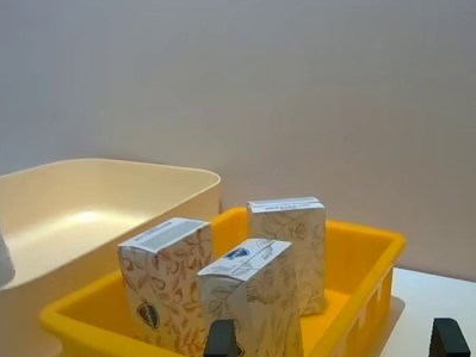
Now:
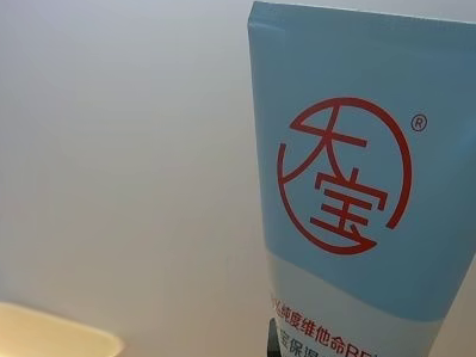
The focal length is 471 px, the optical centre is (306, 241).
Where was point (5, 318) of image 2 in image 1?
[100, 171]
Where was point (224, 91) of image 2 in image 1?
out of view
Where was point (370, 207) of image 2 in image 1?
out of view
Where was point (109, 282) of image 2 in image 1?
[195, 116]
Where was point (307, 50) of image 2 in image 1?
out of view
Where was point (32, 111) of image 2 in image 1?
out of view
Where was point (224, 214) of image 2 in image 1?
[309, 16]
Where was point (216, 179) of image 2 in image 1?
out of view
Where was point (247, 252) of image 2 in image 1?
[338, 54]
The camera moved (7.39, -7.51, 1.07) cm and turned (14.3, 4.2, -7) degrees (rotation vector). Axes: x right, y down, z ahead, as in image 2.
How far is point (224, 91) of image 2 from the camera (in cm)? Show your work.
Match in image 1: out of view, so can't triangulate
Depth by eye ≈ 48.7 cm
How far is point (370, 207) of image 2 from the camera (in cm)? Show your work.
Match in image 1: out of view, so can't triangulate
Depth by eye ≈ 10.2 cm
